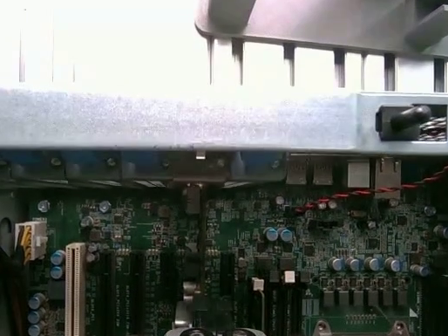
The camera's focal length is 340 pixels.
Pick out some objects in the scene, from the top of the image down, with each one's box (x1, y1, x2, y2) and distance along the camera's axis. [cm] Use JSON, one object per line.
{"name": "white power connector", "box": [15, 221, 48, 261], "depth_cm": 21.8}
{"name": "blue capacitor", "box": [264, 227, 279, 242], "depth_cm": 23.1}
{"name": "blue capacitor", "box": [278, 228, 294, 243], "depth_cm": 23.2}
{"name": "blue capacitor", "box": [50, 250, 65, 265], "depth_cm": 22.6}
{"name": "black memory slot", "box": [129, 251, 146, 334], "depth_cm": 23.4}
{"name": "black memory slot", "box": [160, 251, 180, 305], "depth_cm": 23.4}
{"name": "black memory slot", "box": [220, 252, 235, 300], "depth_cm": 23.0}
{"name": "blue capacitor", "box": [410, 264, 430, 278], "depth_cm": 23.5}
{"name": "blue capacitor", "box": [50, 266, 64, 279], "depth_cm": 22.6}
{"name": "blue capacitor", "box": [28, 292, 46, 310], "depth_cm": 22.6}
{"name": "blue capacitor", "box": [27, 308, 45, 325], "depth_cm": 22.6}

